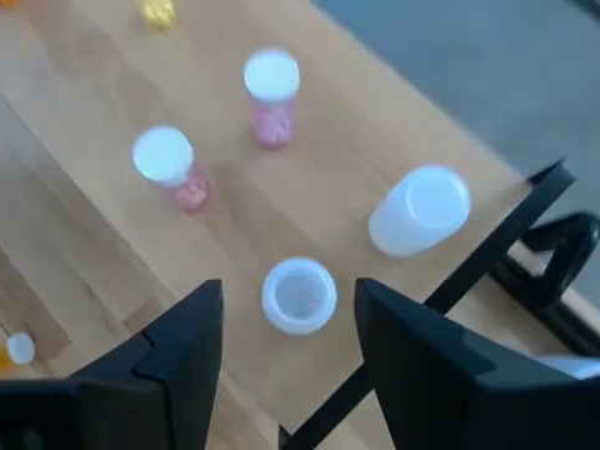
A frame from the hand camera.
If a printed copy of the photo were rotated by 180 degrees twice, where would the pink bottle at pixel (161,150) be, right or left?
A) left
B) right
A
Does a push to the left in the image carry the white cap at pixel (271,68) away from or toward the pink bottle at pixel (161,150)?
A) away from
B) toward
B
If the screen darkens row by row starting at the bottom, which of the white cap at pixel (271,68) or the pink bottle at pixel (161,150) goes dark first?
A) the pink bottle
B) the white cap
A
